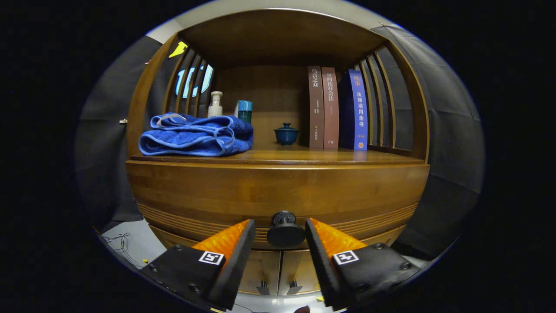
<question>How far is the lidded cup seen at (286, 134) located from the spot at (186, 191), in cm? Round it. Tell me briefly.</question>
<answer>Straight-line distance, the lidded cup seen at (286, 134) to the spot at (186, 191): 29 cm.</answer>
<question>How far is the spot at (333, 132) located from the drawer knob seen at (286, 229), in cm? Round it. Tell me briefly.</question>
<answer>Straight-line distance, the spot at (333, 132) to the drawer knob seen at (286, 229): 29 cm.</answer>
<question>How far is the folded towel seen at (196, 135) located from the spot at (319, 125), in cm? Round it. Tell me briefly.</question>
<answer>Straight-line distance, the folded towel seen at (196, 135) to the spot at (319, 125): 27 cm.</answer>
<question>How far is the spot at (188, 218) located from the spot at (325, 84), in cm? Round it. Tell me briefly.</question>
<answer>Straight-line distance, the spot at (188, 218) to the spot at (325, 84): 43 cm.</answer>
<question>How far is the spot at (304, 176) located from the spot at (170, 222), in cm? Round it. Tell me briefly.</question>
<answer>Straight-line distance, the spot at (304, 176) to the spot at (170, 222): 21 cm.</answer>
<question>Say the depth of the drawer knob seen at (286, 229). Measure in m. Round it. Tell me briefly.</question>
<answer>The drawer knob seen at (286, 229) appears at a camera distance of 0.12 m.</answer>
